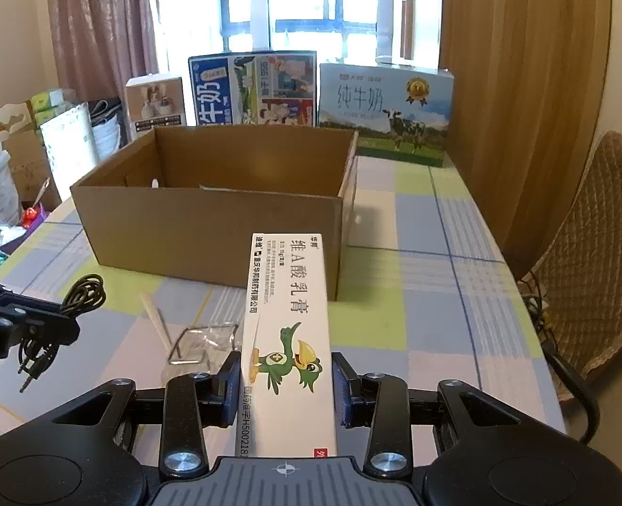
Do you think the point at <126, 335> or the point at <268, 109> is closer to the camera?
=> The point at <126, 335>
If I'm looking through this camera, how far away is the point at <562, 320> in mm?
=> Approx. 733 millimeters
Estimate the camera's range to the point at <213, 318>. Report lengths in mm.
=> Approx. 359 millimeters
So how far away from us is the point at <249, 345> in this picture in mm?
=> Approx. 128 millimeters
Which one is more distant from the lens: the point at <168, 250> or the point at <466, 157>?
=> The point at <466, 157>
